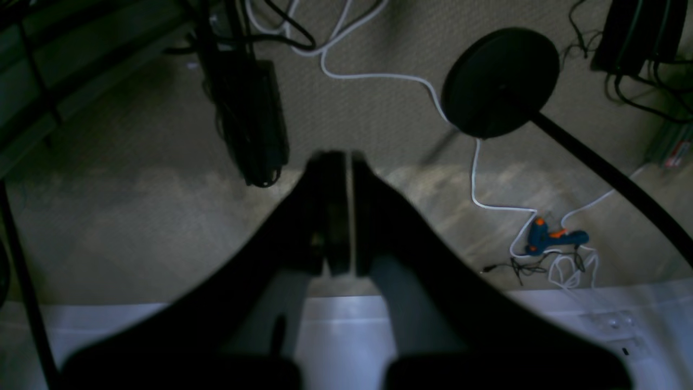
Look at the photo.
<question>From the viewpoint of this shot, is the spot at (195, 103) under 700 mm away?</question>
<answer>yes</answer>
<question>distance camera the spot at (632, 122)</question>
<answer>597 mm</answer>
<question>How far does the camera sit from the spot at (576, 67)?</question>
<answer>517 mm</answer>
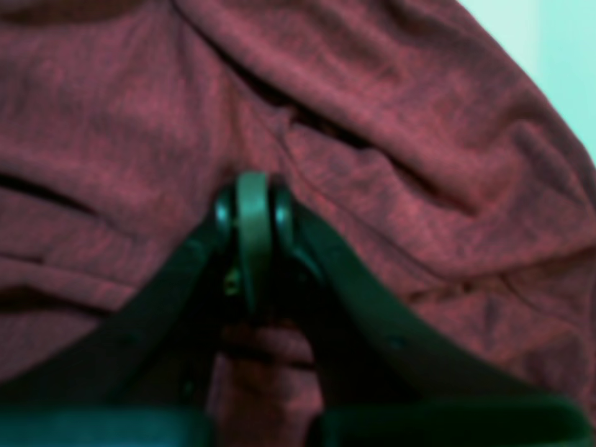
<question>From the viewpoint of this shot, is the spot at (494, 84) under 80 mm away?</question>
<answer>no</answer>
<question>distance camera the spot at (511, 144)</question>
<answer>145 mm</answer>
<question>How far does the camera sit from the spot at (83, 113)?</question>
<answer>108 mm</answer>
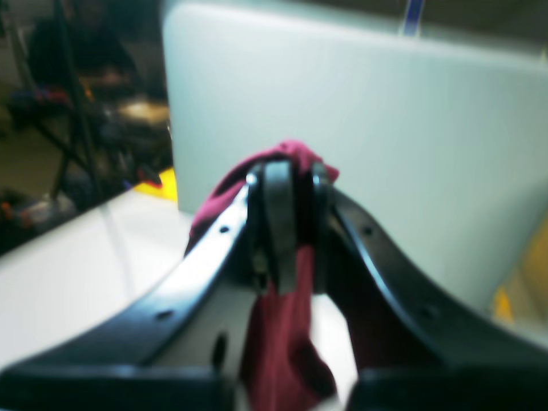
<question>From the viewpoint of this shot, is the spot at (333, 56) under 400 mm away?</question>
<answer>no</answer>
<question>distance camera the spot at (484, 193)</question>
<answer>498 mm</answer>
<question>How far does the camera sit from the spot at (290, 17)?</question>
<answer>522 mm</answer>
